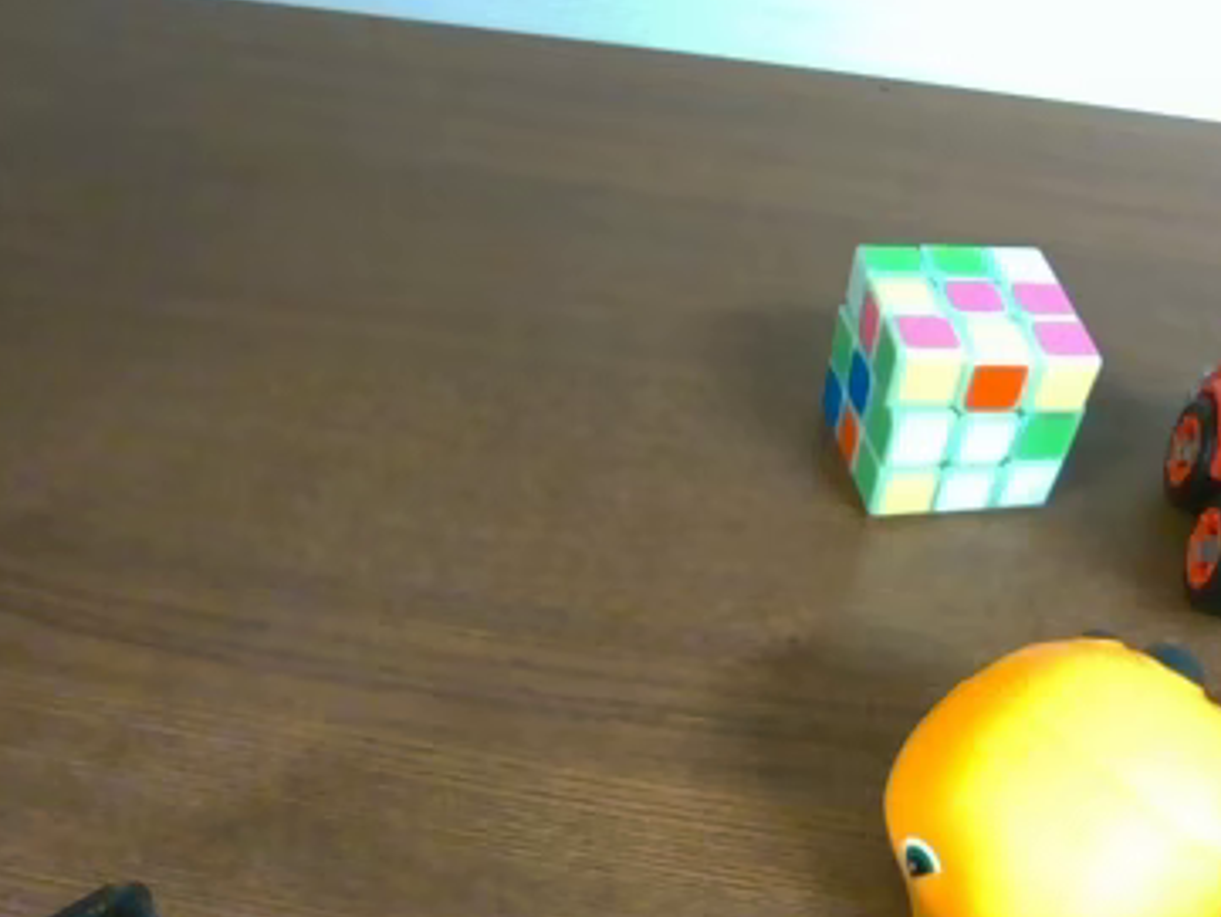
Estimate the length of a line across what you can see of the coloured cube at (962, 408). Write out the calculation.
Real size ≈ 7.7 cm
Edge pixels: (962, 245), (962, 509)
Size in pixels = 509 − 245 = 264 px
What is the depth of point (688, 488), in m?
0.32
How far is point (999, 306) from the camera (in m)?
0.30
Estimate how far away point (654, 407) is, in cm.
35.1
